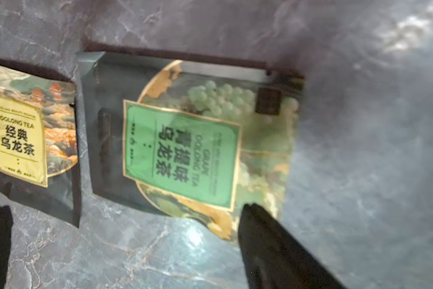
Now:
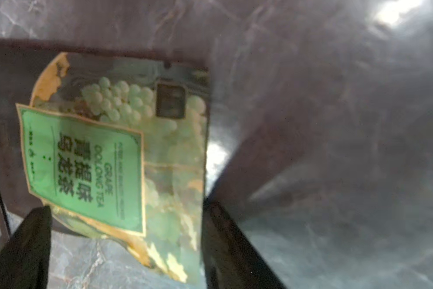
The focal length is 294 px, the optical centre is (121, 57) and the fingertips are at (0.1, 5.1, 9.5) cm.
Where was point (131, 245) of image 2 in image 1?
[215, 219]
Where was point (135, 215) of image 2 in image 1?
[226, 193]
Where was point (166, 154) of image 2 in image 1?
[260, 142]
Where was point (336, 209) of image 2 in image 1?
[383, 188]
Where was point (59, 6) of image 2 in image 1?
[172, 20]
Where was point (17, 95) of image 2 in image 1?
[127, 93]
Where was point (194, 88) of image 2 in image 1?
[290, 91]
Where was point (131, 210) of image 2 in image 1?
[223, 188]
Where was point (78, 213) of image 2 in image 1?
[171, 192]
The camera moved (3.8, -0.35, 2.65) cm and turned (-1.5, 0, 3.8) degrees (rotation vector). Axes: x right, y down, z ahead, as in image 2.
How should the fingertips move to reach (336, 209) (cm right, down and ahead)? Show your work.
Same point in image 1: (383, 188)
Lens distortion: small
Without the rotation = (383, 188) rotated by (1.5, 0, -3.8) degrees = (388, 162)
Parallax in x = 388 - 336 = 52 px
Pixels from centre = 388 - 121 = 267 px
Depth = (focal length * move right - pixels from centre * move ahead) / parallax = (294 * 3.8 - 267 * 2.65) / 52 = (1117.2 - 707.55) / 52 = 409.65 / 52 = 7.9 cm
Right of the camera ≈ 5.8 cm
Down from the camera ≈ 3.8 cm
From the fingertips = (right, down, depth) - fingertips = (5.8, 3.8, 7.9) - (0.1, 5.1, 9.5) = (5.7, -1.3, -1.6) cm
Between the fingers? no
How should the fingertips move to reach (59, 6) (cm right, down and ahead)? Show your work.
Same point in image 1: (172, 20)
Lens distortion: small
Without the rotation = (172, 20) rotated by (1.5, 0, -3.8) degrees = (169, 9)
Parallax in x = 169 - 59 = 110 px
Pixels from centre = 169 - 121 = 48 px
Depth = (focal length * move right - pixels from centre * move ahead) / parallax = (294 * 3.8 - 48 * 2.65) / 110 = (1117.2 - 127.2) / 110 = 990 / 110 = 9.0 cm
Right of the camera ≈ -1.9 cm
Down from the camera ≈ -1.4 cm
From the fingertips = (right, down, depth) - fingertips = (-1.9, -1.4, 9.0) - (0.1, 5.1, 9.5) = (-2.0, -6.5, -0.5) cm
Between the fingers? no
